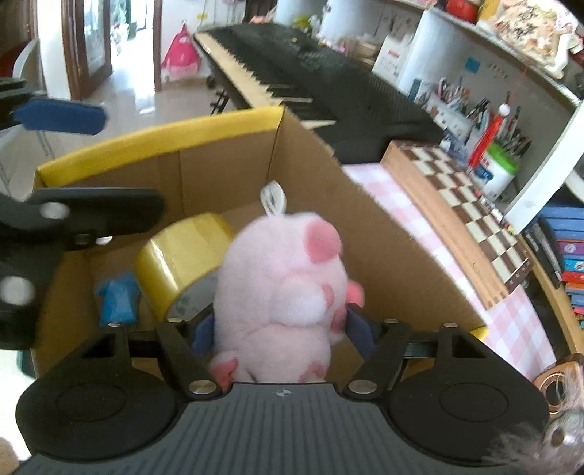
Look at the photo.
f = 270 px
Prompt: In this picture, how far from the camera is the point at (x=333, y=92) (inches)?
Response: 18.2 inches

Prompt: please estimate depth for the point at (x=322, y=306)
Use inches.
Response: 3.9 inches

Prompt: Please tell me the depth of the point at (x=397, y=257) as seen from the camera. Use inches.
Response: 6.5 inches

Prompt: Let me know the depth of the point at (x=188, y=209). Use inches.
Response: 9.9 inches

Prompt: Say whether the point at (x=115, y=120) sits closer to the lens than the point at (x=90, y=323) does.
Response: nope

